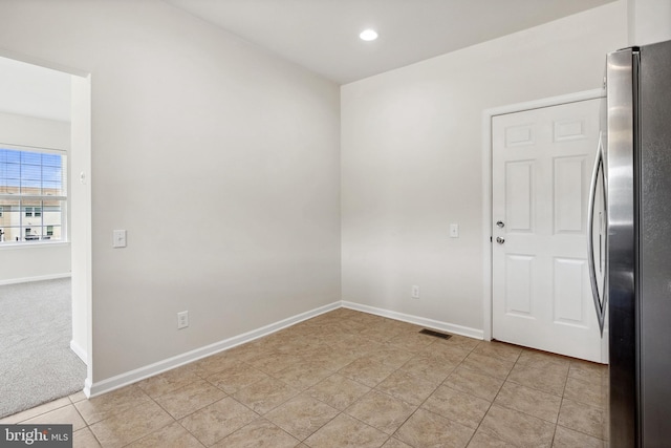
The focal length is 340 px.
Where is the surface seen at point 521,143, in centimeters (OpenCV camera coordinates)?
(160, -69, 288)

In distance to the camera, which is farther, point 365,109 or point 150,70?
point 365,109

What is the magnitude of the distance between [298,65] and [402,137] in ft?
4.37

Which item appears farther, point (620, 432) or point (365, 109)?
point (365, 109)

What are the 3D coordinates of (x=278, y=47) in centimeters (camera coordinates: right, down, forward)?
(-54, -165, 315)

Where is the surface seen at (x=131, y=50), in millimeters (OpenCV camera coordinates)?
(-1392, -1181, 2297)

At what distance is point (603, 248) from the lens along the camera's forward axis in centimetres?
139

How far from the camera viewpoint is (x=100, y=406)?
2.04 meters

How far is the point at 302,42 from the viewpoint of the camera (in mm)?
3055

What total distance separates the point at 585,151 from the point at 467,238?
113 cm

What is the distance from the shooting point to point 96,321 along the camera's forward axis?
2176 mm

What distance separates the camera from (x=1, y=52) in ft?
6.04

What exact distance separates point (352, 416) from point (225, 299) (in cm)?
150

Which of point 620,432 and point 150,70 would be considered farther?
point 150,70

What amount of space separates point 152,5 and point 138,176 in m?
1.22

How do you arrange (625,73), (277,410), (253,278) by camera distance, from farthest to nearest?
1. (253,278)
2. (277,410)
3. (625,73)

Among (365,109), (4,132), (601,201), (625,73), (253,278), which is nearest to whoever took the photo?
(625,73)

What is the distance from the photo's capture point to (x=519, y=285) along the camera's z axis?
115 inches

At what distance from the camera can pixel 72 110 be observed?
8.86 feet

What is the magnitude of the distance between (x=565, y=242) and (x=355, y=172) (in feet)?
7.20

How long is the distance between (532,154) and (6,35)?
11.8ft

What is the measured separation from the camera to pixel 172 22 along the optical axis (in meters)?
2.50

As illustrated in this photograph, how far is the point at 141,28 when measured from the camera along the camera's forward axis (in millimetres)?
2338
